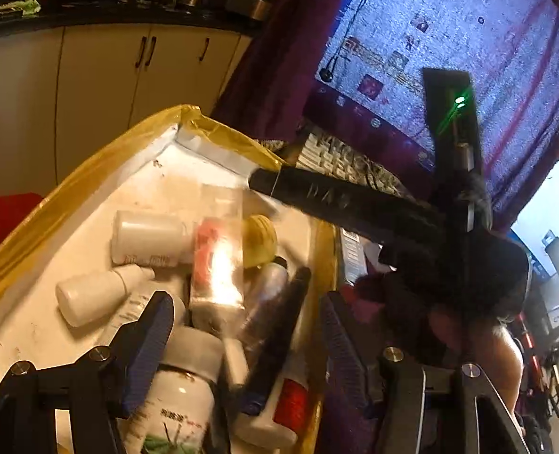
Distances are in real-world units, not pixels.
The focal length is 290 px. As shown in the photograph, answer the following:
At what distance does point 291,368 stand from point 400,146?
1.075 feet

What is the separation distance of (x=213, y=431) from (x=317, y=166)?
305 millimetres

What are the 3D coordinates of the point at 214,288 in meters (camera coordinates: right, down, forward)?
(-0.035, 0.034, 0.153)

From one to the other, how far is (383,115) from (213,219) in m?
0.31

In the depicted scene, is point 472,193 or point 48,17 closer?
point 472,193

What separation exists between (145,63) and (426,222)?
114.0 cm

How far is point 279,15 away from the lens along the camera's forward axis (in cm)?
26.9

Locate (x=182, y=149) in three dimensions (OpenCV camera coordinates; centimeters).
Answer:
(-10.0, -8.1, 28.0)

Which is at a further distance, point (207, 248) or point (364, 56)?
point (364, 56)

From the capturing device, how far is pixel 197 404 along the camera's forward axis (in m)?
0.10

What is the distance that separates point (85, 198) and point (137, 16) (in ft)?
3.06

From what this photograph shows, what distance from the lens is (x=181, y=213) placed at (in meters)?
0.23

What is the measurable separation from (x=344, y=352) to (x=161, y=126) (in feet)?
0.77

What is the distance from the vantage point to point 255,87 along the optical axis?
310 mm

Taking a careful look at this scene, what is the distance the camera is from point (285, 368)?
0.463 ft

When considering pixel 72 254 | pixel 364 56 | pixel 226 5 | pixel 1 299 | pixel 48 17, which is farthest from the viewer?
pixel 226 5

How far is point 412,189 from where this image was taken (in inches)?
15.16

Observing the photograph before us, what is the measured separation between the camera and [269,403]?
12.2cm

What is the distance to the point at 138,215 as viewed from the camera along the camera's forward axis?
0.528ft

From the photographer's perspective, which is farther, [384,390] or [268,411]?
[268,411]

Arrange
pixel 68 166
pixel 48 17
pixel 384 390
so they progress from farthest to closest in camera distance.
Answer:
pixel 68 166, pixel 48 17, pixel 384 390

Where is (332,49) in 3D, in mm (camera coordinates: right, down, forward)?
(79, -236, 334)

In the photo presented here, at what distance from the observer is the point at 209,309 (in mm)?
146
